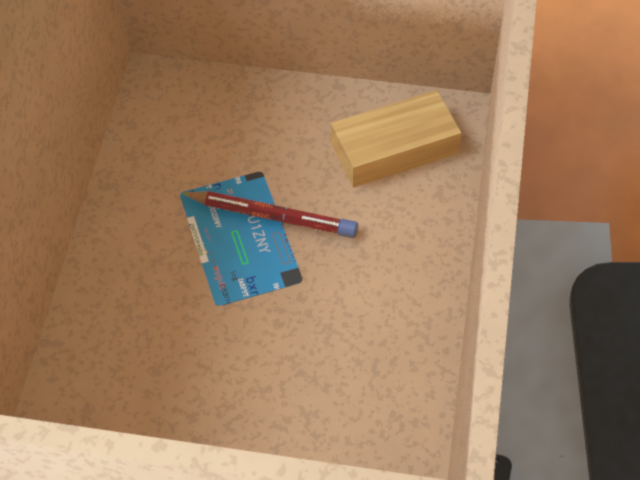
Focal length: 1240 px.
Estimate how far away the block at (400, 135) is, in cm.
77.2
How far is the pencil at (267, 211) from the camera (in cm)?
77.1
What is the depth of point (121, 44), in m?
0.808
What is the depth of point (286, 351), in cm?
70.9
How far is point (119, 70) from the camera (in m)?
0.811
